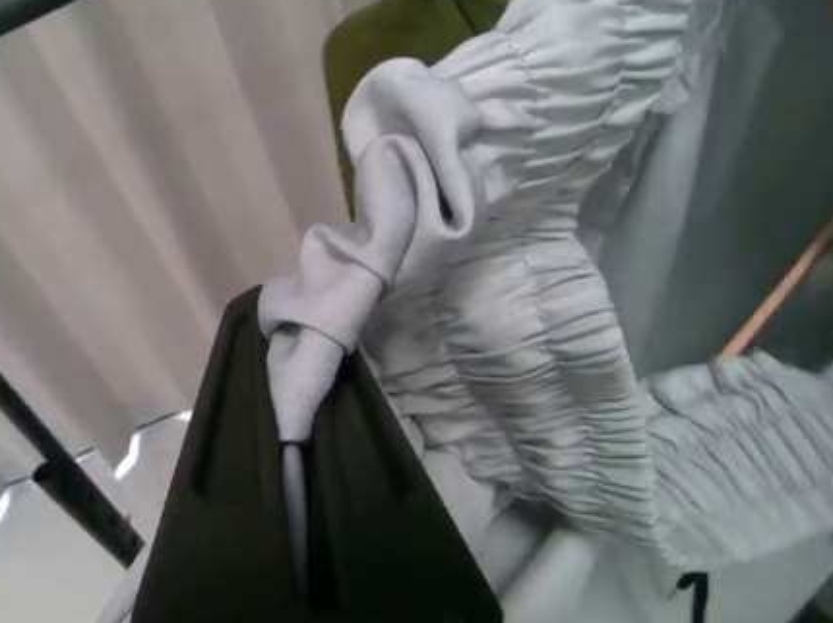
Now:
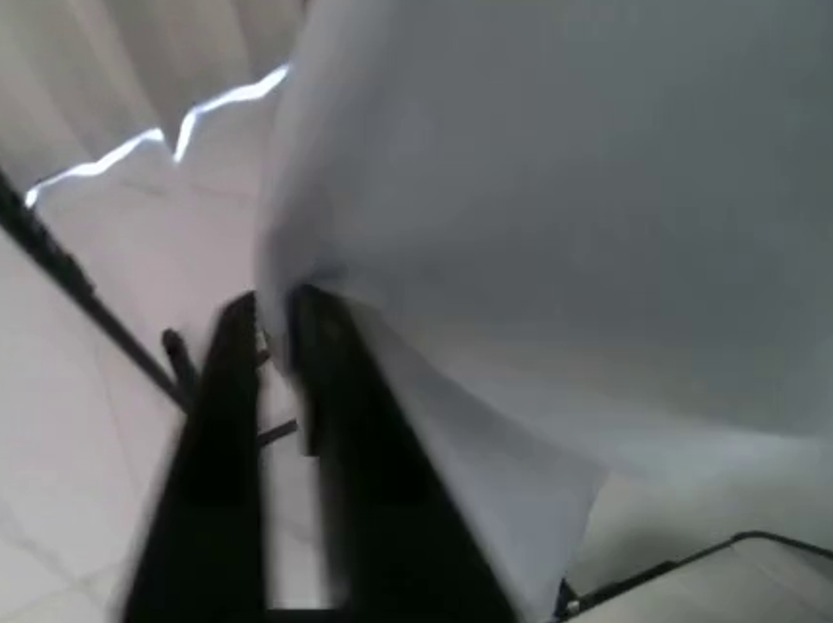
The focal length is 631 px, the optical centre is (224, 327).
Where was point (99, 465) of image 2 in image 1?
out of view
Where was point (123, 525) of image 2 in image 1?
out of view
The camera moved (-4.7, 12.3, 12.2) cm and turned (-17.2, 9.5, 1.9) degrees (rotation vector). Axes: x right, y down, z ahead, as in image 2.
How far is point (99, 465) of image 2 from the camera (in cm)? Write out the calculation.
In image 1: out of view, so can't triangulate
Depth ≈ 115.6 cm
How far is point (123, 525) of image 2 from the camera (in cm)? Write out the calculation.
In image 1: out of view, so can't triangulate
Depth ≈ 109.0 cm
